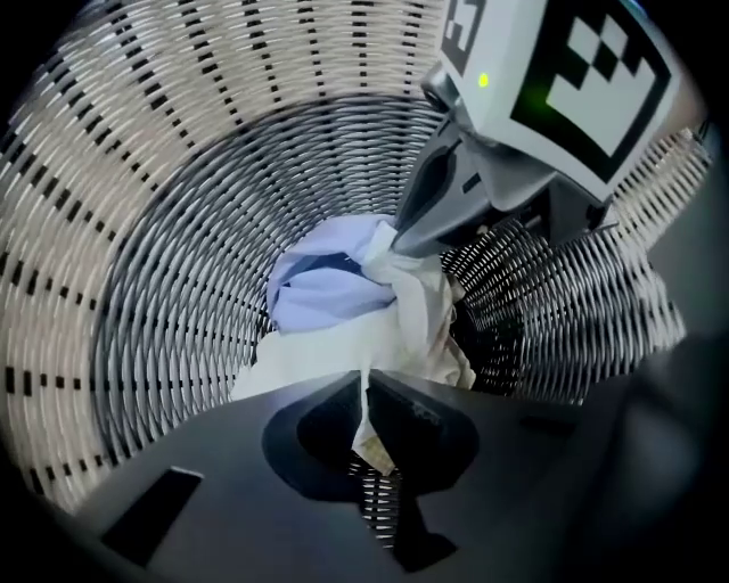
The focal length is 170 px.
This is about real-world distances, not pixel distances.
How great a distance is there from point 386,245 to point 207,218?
14.6cm

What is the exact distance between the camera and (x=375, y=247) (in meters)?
0.14

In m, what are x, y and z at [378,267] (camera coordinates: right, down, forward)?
(0.015, -0.018, 0.150)

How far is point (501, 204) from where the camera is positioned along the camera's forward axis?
0.208 ft

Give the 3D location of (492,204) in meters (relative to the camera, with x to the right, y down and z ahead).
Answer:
(0.063, -0.041, 0.067)

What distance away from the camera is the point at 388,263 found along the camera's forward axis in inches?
5.85

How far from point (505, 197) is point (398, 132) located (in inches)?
5.53

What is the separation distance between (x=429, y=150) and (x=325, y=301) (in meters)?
0.15

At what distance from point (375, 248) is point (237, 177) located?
131 mm

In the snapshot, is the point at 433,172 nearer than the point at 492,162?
No

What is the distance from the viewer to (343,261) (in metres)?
0.15

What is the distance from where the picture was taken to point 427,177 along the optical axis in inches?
4.54

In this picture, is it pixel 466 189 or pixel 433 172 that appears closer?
pixel 466 189

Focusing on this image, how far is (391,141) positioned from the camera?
0.14 meters

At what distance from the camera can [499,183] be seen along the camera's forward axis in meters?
0.06

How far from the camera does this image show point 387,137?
140 mm

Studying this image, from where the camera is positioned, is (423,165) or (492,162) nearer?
(492,162)
